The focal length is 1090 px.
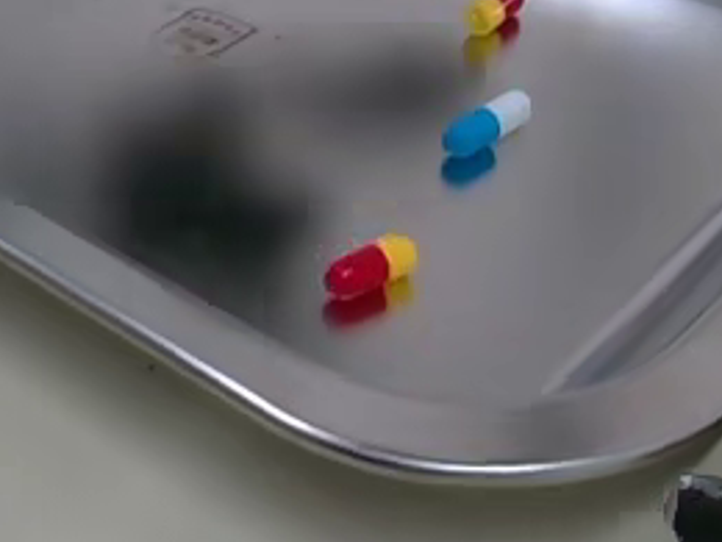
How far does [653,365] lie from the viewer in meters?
0.15

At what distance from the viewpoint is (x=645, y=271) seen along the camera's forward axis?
0.21m

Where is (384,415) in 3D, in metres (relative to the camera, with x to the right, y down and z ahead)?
(0.003, 0.019, 0.144)

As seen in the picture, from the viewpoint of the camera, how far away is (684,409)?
0.15m

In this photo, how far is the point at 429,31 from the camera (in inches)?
11.03

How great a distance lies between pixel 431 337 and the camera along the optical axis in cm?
19.3

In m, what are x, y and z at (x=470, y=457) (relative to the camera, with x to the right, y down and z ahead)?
(0.014, 0.024, 0.138)

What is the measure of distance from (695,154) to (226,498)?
0.13 meters

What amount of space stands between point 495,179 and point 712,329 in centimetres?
8.3

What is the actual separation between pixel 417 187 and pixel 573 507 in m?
0.09

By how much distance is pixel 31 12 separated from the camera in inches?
11.52

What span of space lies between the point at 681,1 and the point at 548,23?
33mm

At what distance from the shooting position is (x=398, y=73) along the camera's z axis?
0.872 ft

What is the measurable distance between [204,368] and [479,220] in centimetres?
8.7

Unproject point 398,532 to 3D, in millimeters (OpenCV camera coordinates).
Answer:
(5, 39, 161)

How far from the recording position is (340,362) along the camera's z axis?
7.23 inches

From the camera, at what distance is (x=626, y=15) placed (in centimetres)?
28.4

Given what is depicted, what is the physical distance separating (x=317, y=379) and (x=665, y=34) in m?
0.16
